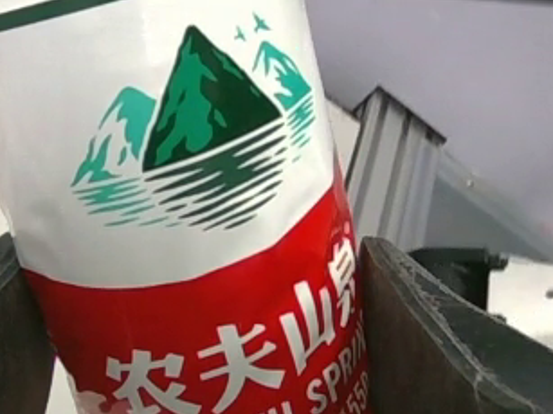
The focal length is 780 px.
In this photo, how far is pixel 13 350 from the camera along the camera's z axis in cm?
11.0

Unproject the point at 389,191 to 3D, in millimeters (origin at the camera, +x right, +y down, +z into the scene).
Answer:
(105, -15, 738)

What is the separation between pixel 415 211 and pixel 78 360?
25.37 inches

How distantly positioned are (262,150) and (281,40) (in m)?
0.016

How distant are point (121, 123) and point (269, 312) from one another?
3.7cm

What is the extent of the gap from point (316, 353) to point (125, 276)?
0.034 meters

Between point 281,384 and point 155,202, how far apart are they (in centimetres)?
3.7

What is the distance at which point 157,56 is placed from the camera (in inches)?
4.01

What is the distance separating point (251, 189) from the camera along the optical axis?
0.113m

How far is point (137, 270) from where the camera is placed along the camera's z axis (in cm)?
11.2

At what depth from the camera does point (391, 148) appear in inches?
30.34

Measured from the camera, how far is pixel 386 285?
0.115m

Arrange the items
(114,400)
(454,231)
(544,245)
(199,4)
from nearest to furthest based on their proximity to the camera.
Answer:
(199,4), (114,400), (454,231), (544,245)

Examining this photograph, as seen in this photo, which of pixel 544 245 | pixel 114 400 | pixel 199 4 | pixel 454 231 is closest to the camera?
pixel 199 4

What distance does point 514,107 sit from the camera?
2.545 ft

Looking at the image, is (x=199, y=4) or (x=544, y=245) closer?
(x=199, y=4)

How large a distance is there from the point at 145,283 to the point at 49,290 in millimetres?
17

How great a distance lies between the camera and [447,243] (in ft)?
2.493

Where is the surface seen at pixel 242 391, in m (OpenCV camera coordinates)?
(-0.005, 0.028, 0.121)

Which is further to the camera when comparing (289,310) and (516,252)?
(516,252)

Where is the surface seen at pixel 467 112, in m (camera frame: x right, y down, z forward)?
(0.190, -0.096, 0.791)

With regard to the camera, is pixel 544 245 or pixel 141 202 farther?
pixel 544 245

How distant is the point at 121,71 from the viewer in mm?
101
